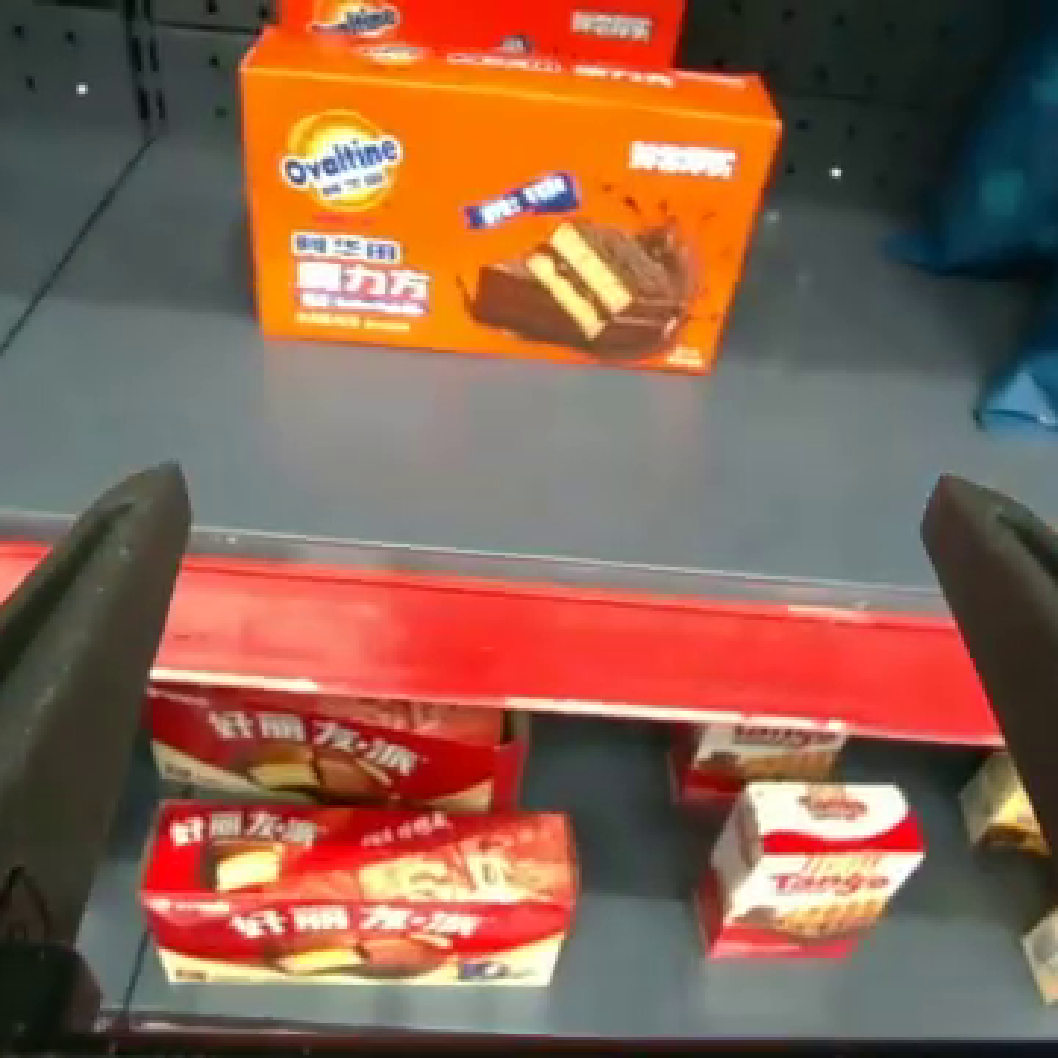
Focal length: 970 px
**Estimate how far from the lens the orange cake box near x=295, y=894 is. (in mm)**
516 mm

